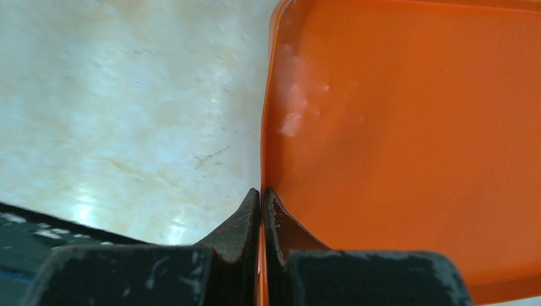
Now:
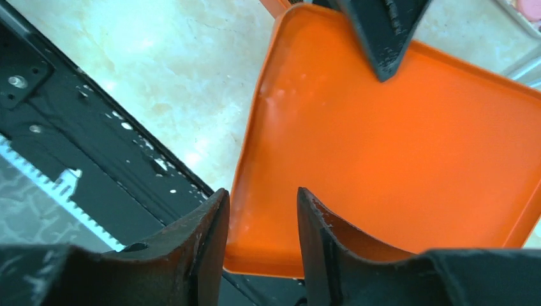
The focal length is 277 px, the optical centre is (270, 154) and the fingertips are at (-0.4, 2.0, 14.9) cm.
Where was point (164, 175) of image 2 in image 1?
[62, 245]
